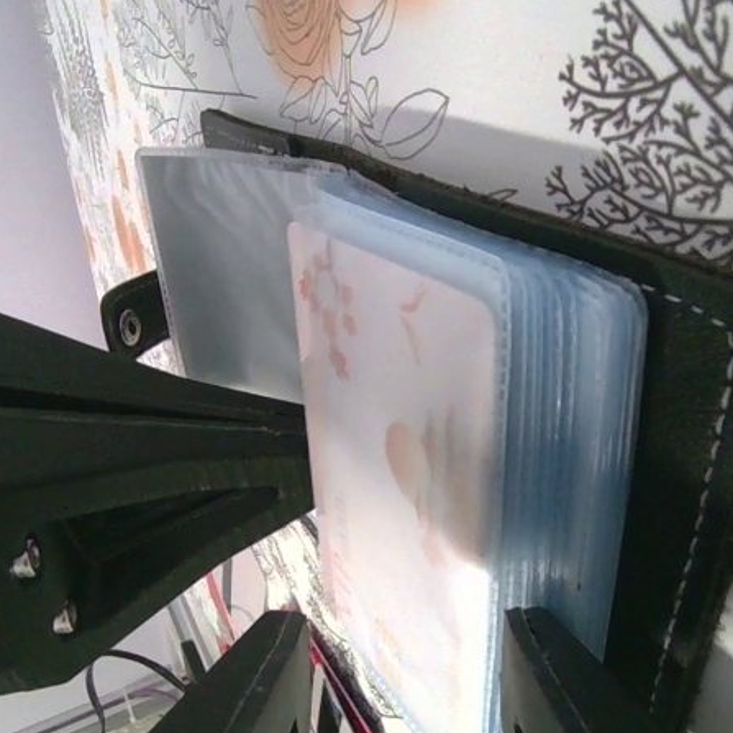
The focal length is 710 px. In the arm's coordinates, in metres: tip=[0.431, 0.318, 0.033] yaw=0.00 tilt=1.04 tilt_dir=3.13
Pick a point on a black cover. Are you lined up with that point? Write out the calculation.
Black cover: at (719, 323)
Spot straight below the gripper: (466, 623)
Error right in the picture: about 0.024 m
Error up in the picture: about 0.049 m
Picture right, in the arm's axes = (cos(yaw), sin(yaw)) = (cos(0.00), sin(0.00)) = (1.000, 0.000)
Picture up, in the arm's axes = (-sin(yaw), cos(yaw)) = (0.000, 1.000)
Move = error right * picture right + error up * picture up = 0.024 * (1.000, 0.000) + 0.049 * (0.000, 1.000) = (0.024, 0.049) m
New position = tip + move = (0.431, 0.318) + (0.024, 0.049) = (0.455, 0.367) m
Length of the move = sqrt(0.024^2 + 0.049^2) = 0.055 m
Lined up (within 0.02 m)? 0.055 >= 0.02, so no
